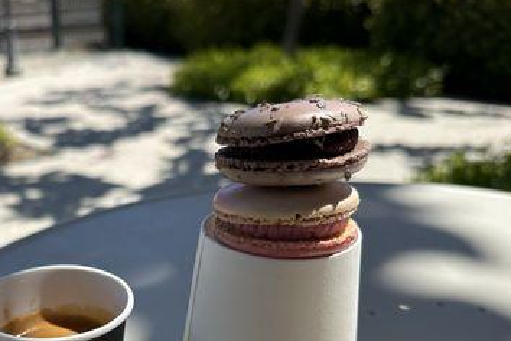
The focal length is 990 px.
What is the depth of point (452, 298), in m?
0.515
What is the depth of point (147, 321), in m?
0.491
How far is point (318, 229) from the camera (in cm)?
34.3
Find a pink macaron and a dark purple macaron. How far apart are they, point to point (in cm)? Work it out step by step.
Pink macaron: at (286, 220), depth ≈ 33.6 cm
Dark purple macaron: at (293, 142), depth ≈ 33.1 cm
Gap across the image ≈ 2.6 cm
Depth gap = 33.6 - 33.1 = 0.5 cm
Distance = √(gap across the image² + depth gap²) = √(2.6² + 0.5²) = 2.6 cm
